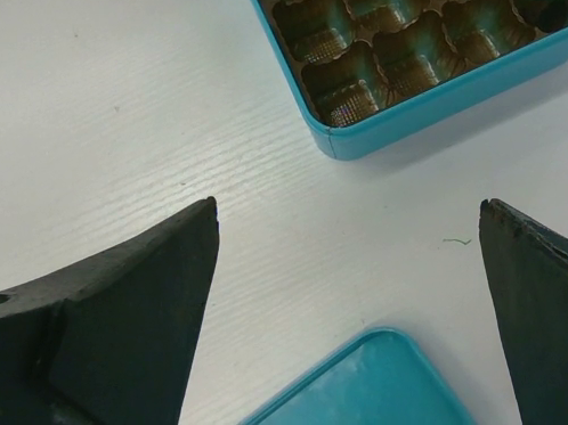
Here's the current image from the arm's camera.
Which side would I find the teal box near (x=410, y=26) on relative to my fingers, left or right? Reply in plain English. Right, judging by the image.
how far ahead of the gripper tips is the teal box near (x=410, y=26) along its axis
Use mm. Reply in plain English. It's 155 millimeters.
